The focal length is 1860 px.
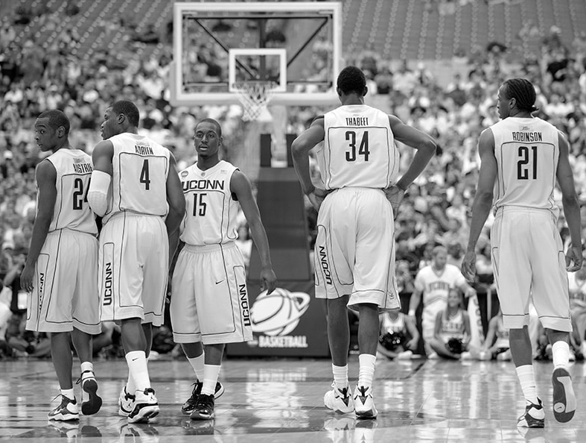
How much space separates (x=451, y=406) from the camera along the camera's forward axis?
14632 mm

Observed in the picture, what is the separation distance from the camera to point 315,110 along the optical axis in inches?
1736

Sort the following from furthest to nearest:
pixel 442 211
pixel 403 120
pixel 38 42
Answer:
pixel 38 42 > pixel 403 120 > pixel 442 211

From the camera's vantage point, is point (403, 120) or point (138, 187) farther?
point (403, 120)

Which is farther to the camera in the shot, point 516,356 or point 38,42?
point 38,42

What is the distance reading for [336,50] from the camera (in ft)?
88.2

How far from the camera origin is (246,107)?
1048 inches

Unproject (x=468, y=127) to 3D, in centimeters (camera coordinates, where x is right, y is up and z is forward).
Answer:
(371, 199, 3928)

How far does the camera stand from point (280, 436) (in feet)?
38.1

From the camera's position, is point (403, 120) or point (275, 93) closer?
point (275, 93)

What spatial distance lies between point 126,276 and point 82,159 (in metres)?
1.33

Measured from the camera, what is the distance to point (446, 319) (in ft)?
86.9

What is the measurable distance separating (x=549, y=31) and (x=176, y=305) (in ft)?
141

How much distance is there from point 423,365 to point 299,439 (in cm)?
1276

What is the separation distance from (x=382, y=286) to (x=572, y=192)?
5.10ft

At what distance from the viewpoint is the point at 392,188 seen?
46.2 feet

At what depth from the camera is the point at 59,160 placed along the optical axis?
13876 millimetres

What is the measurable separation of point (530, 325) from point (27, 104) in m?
21.6

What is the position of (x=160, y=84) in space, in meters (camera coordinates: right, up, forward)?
(-3.40, 3.50, 47.63)

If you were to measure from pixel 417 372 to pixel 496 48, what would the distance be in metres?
27.5

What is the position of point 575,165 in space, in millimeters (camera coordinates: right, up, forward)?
(5442, 1084, 35843)

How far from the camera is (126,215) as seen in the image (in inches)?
528

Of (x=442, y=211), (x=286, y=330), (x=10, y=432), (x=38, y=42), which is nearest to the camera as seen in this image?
(x=10, y=432)
